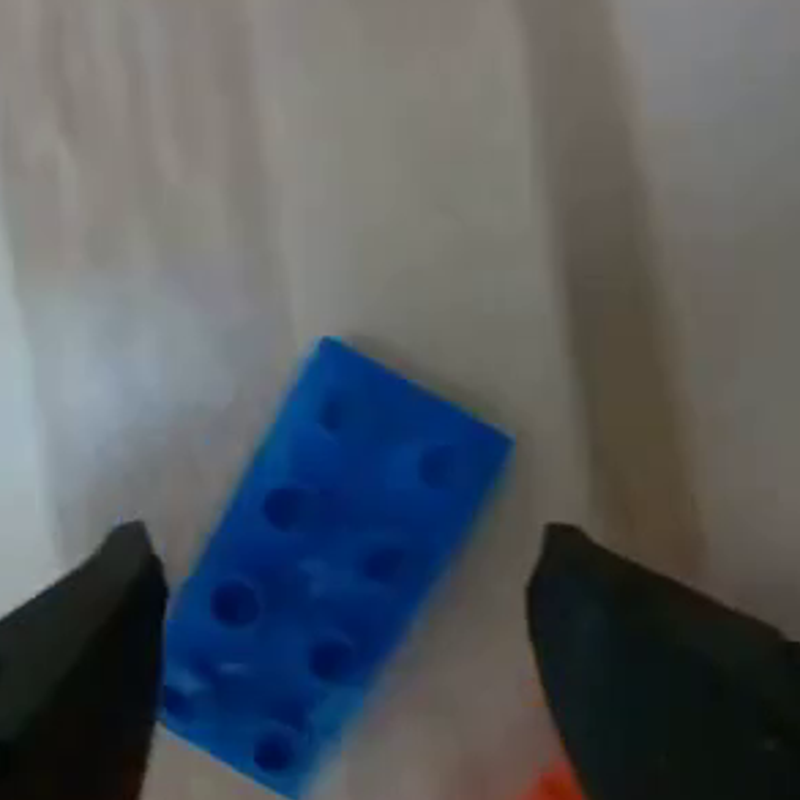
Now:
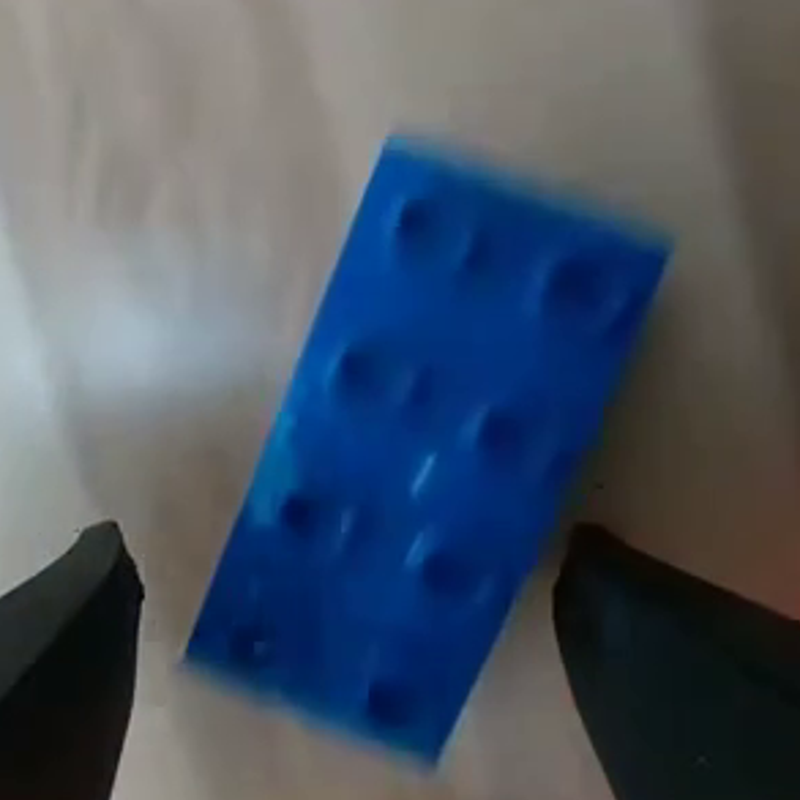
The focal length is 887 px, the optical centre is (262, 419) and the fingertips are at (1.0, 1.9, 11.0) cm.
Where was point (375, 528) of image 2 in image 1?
[281, 620]
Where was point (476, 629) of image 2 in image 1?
[346, 702]
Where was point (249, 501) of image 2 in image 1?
[190, 583]
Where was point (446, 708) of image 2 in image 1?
[319, 758]
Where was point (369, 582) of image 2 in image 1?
[273, 659]
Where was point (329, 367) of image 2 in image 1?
[262, 497]
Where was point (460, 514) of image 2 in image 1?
[346, 614]
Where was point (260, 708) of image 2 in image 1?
[180, 745]
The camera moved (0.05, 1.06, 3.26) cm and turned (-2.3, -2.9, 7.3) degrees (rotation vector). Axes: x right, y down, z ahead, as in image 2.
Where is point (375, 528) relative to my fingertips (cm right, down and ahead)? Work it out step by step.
Same point in image 1: (281, 620)
Lens distortion: small
Corrected for the turn = (281, 620) rotated by (2.3, 2.9, -7.3) degrees = (349, 577)
Disparity in y = 577 - 528 = 49 px
Pixels from centre = 577 - 419 = 158 px
Depth = (focal length · move down - pixels from centre · move ahead) / disparity = (887 · 1.06 - 158 · 3.26) / 49 = (940.22 - 515.08) / 49 = 425.14 / 49 = 8.7 cm
Right of the camera = (x - centre x) · depth / focal length = (375 - 262) · 8.7 / 887 = 1.1 cm
Down from the camera = (y - centre y) · depth / focal length = (528 - 419) · 8.7 / 887 = 1.1 cm
Offset = (right, down, depth) - fingertips = (1.1, 1.1, 8.7) - (1.0, 1.9, 11.0) = (0.1, -0.8, -2.3) cm
Is that point where the fingertips would close? maybe
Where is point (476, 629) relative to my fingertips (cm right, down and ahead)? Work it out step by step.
Same point in image 1: (346, 702)
Lens distortion: small
Corrected for the turn = (346, 702) rotated by (2.3, 2.9, -7.3) degrees = (423, 649)
Disparity in x = 423 - 476 = -53 px
Pixels from centre = 423 - 262 = 161 px
Depth = (focal length · move right - pixels from centre · move ahead) / disparity = (887 · 0.05 - 161 · 3.26) / (-53) = (44.35 - 524.86) / (-53) = -480.51 / (-53) = 9.1 cm
Right of the camera = (x - centre x) · depth / focal length = (476 - 262) · 9.1 / 887 = 2.2 cm
Down from the camera = (y - centre y) · depth / focal length = (629 - 419) · 9.1 / 887 = 2.2 cm
Offset = (right, down, depth) - fingertips = (2.2, 2.2, 9.1) - (1.0, 1.9, 11.0) = (1.2, 0.3, -1.9) cm
Is that point where the fingertips would close? yes
